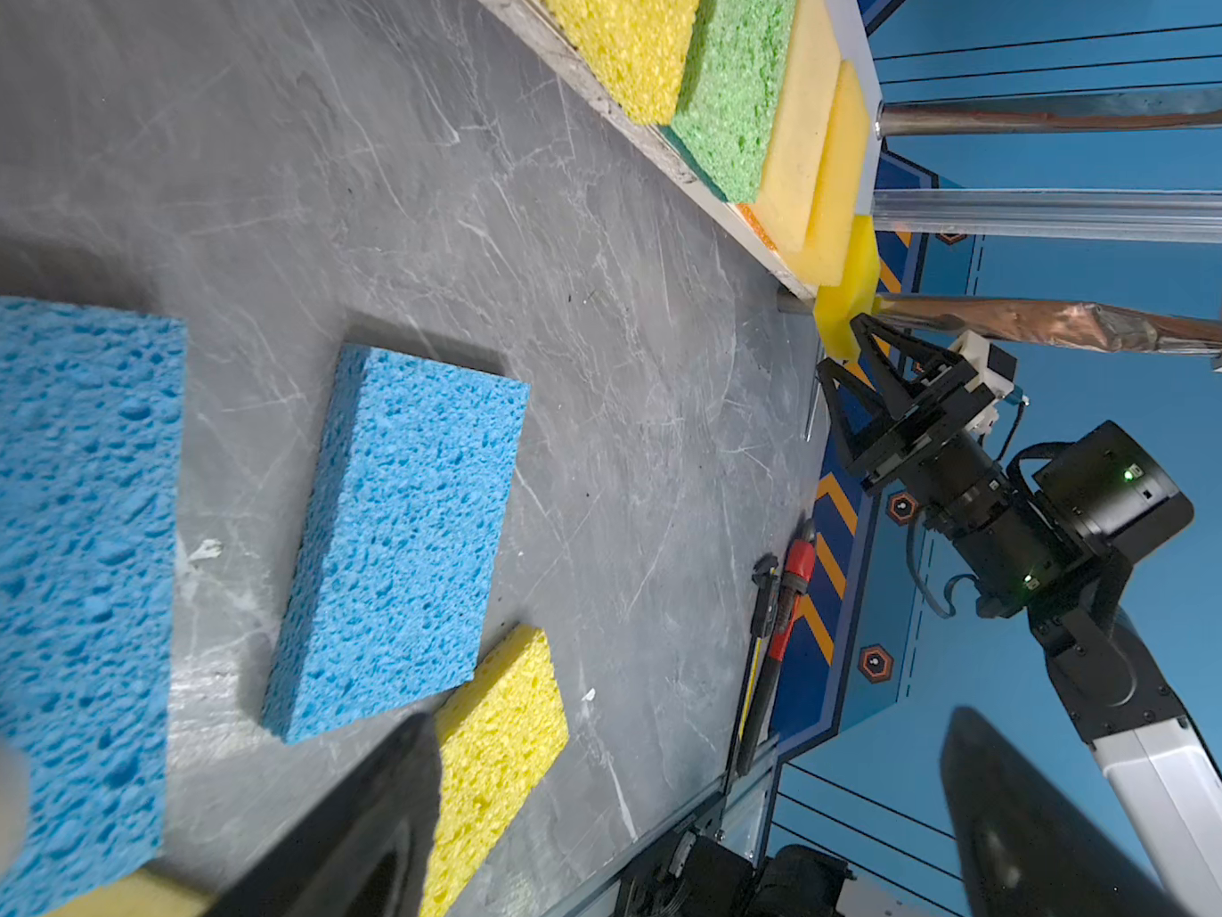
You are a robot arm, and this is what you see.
<question>Reading the image line by line, starting at the top like a page of text, which of the green sponge at x=736, y=62 or the small yellow sponge at x=504, y=716 comes later?</question>
<answer>The small yellow sponge</answer>
<question>If the photo were rotated 180 degrees, which side of the green sponge at x=736, y=62 would the small yellow sponge at x=504, y=716 be on, left or right?</question>
<answer>Right</answer>
<question>To push the small yellow sponge at x=504, y=716 closer to the green sponge at x=736, y=62, which way in the camera image should the gripper shove it, left or right?</question>
<answer>Right</answer>
